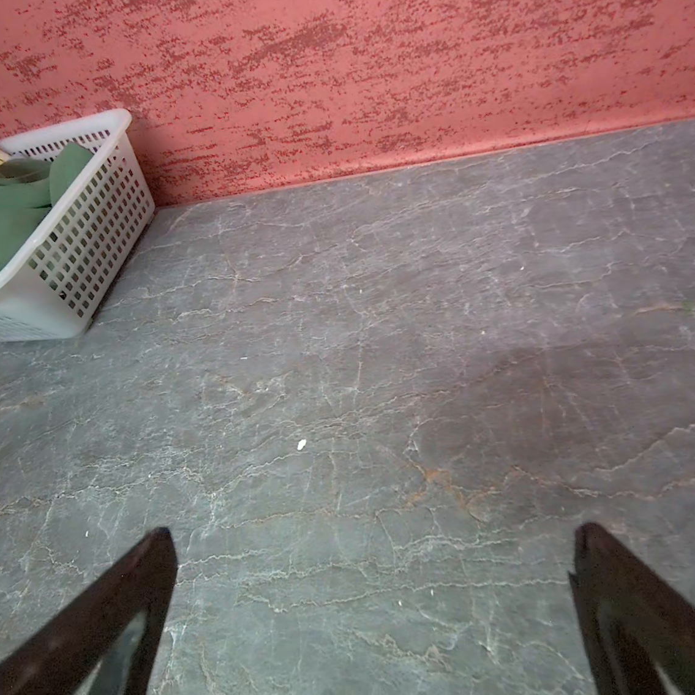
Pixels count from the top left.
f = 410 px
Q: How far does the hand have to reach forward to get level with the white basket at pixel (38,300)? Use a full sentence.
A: Measured along the approach axis, the fingertips are short of the white basket by 264 mm.
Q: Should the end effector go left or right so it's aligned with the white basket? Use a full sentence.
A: To reach the white basket, the hand has to go left.
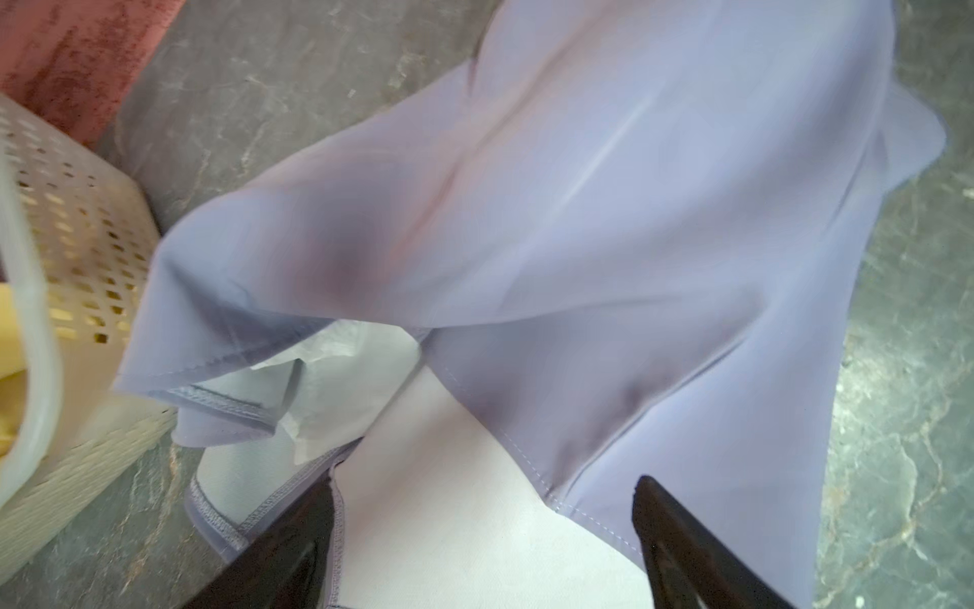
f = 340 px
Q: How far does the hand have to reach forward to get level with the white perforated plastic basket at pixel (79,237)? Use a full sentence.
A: Measured along the approach axis, the fingertips are short of the white perforated plastic basket by 136 mm.
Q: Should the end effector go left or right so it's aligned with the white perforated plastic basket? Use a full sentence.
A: To reach the white perforated plastic basket, the hand has to go left.
